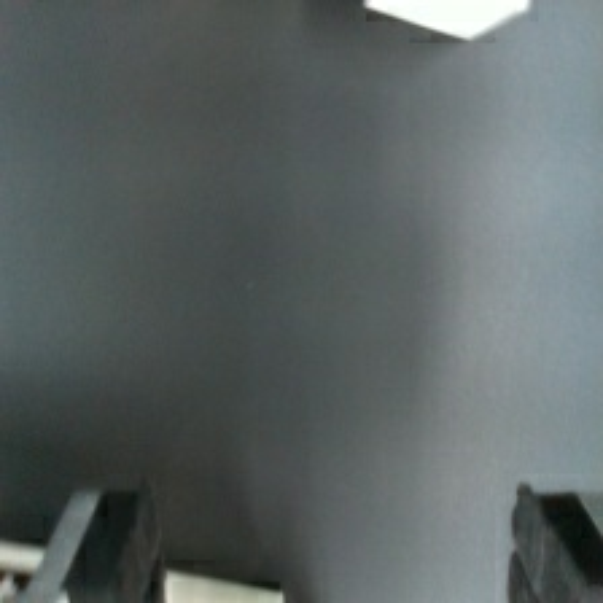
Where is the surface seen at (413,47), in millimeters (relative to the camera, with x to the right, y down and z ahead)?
(31, -40, 122)

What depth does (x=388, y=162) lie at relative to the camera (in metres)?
0.12

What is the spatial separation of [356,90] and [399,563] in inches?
3.40

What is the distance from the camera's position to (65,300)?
126 millimetres

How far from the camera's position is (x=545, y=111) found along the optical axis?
12.5cm

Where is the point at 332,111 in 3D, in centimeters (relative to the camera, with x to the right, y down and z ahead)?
(0.8, -3.0, 12.3)

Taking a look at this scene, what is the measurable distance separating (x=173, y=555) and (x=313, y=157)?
0.08m

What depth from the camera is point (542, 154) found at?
0.415 ft

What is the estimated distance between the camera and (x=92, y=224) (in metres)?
0.12

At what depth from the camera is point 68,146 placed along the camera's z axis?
0.397ft

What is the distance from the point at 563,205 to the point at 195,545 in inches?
5.06

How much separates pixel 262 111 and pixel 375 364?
2.17 inches

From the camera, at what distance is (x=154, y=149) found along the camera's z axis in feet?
0.40

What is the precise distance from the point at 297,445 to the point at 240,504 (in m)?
0.02

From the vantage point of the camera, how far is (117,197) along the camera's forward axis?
0.12m

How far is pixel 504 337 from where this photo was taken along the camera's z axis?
133mm

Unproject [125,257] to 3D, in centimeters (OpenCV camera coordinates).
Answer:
(-5.3, -0.7, 12.5)

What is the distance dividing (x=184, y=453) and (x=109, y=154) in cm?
5.5
